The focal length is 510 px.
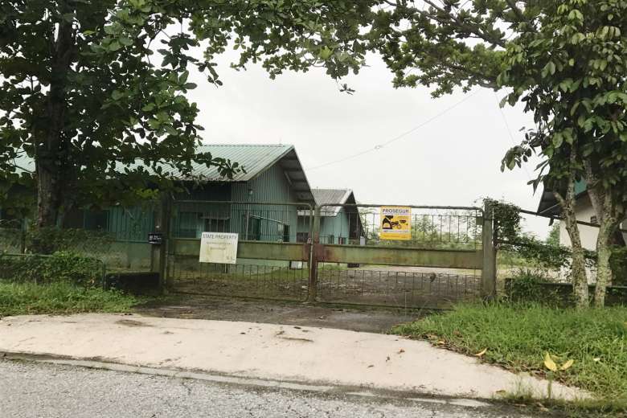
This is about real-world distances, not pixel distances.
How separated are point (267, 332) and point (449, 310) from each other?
316 centimetres

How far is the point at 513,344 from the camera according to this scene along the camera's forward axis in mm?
5355

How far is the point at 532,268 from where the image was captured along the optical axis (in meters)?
7.84

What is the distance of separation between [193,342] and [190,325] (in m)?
1.00

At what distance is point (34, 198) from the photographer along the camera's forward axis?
417 inches

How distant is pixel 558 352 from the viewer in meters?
5.15

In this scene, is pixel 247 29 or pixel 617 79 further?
pixel 247 29

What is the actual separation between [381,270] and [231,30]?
5.96m

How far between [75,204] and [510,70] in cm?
878

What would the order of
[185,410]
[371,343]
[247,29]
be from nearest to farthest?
[185,410] < [371,343] < [247,29]

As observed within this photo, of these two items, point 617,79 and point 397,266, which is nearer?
point 617,79

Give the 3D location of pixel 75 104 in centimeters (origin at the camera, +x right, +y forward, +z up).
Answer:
(-422, 899, 185)

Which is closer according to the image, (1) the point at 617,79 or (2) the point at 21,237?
(1) the point at 617,79

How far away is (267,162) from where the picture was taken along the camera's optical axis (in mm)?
18500

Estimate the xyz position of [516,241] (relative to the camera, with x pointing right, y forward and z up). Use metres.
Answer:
(3.24, 8.09, -0.52)

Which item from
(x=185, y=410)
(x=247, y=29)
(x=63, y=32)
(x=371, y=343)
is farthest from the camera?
(x=63, y=32)

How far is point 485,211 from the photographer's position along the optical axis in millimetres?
8320

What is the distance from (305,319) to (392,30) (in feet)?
21.6

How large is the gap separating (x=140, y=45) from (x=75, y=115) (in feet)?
7.14

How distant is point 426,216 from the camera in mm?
8562

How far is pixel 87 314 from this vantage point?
7.57m

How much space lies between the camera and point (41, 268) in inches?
350

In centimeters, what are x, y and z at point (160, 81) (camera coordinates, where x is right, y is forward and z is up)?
(-230, 762, 192)
